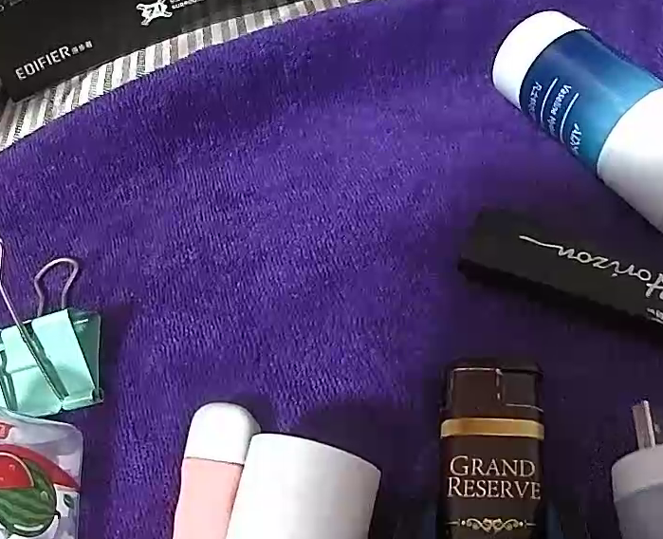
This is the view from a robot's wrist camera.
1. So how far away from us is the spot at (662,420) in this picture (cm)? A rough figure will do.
11
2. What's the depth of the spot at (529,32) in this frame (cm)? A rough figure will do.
16
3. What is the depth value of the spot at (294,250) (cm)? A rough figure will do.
17
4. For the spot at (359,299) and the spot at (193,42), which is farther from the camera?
spot at (193,42)
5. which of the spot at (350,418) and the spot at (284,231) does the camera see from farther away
spot at (284,231)
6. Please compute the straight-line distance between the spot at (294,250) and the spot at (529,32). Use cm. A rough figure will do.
10
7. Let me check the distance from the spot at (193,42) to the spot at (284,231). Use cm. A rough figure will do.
13
